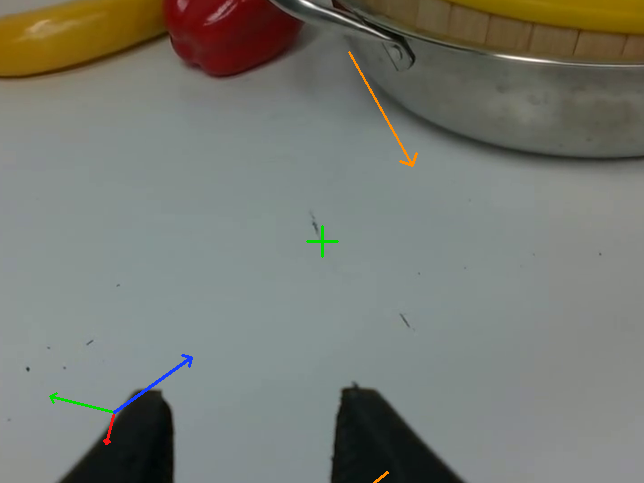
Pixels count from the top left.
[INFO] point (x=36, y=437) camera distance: 264 mm
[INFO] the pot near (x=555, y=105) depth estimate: 338 mm
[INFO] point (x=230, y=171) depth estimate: 383 mm
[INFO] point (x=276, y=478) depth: 255 mm
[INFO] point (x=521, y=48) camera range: 341 mm
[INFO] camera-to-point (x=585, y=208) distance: 362 mm
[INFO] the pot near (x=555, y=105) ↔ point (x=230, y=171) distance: 145 mm
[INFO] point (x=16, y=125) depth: 415 mm
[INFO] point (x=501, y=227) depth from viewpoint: 352 mm
